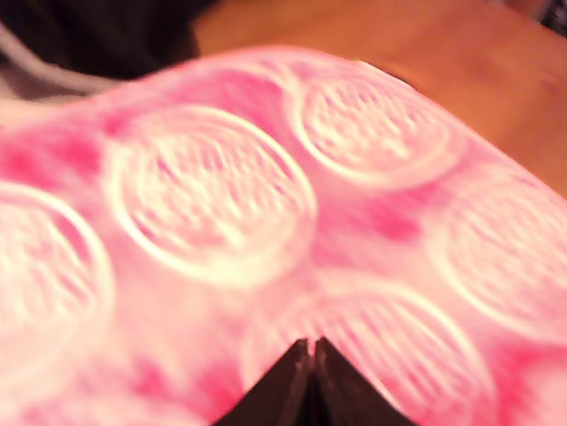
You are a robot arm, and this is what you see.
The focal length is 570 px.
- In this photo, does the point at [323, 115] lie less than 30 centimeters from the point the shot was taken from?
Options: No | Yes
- Yes
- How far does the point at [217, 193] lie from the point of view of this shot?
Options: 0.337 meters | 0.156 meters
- 0.156 meters
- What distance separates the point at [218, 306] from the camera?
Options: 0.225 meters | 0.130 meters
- 0.130 meters
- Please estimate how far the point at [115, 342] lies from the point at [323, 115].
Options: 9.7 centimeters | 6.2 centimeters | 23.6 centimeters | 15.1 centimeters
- 9.7 centimeters
